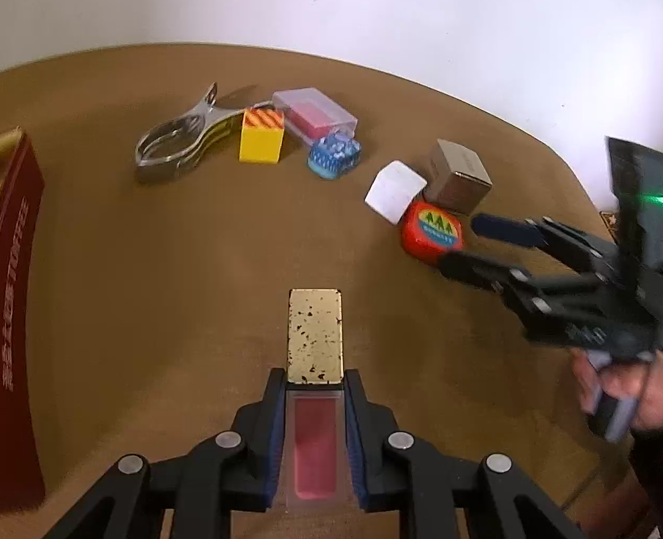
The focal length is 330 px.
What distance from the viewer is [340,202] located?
231 mm

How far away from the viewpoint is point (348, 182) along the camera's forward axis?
245 mm

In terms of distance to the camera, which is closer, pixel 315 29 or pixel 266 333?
pixel 266 333

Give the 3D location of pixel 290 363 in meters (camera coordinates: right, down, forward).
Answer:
(-0.014, 0.033, 0.111)

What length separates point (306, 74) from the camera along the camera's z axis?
13.57 inches

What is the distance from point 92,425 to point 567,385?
1.063 feet

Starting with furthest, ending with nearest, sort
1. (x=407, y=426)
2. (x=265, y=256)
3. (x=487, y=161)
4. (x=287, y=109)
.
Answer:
1. (x=487, y=161)
2. (x=287, y=109)
3. (x=265, y=256)
4. (x=407, y=426)

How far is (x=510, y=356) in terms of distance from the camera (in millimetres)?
201

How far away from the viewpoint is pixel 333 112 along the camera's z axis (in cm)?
25.9

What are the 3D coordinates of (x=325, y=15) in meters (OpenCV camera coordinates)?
(-0.001, -0.361, 0.358)

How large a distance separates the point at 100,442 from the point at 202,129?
22.2 cm

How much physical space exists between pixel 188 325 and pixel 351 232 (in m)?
0.121

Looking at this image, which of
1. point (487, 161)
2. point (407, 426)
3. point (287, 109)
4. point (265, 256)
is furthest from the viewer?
point (487, 161)

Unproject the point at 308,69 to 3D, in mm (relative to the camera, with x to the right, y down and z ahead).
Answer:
(-25, -254, 356)

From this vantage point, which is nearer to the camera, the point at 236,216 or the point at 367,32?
the point at 236,216

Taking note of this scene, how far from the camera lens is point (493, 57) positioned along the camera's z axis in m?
0.393

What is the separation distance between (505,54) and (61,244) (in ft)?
1.996

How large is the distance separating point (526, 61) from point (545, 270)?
393mm

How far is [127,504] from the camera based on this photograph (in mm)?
46

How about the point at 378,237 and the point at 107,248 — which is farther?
the point at 378,237

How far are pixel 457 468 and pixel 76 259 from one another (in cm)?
21.2

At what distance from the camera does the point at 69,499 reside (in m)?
0.085

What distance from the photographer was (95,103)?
234mm
